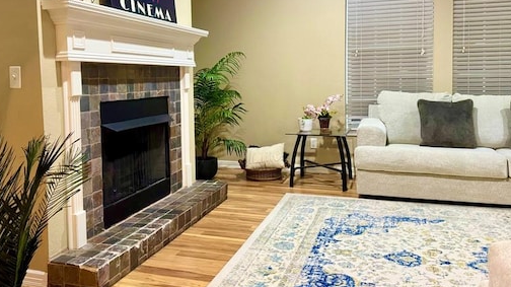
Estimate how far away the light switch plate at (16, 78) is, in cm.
230.1
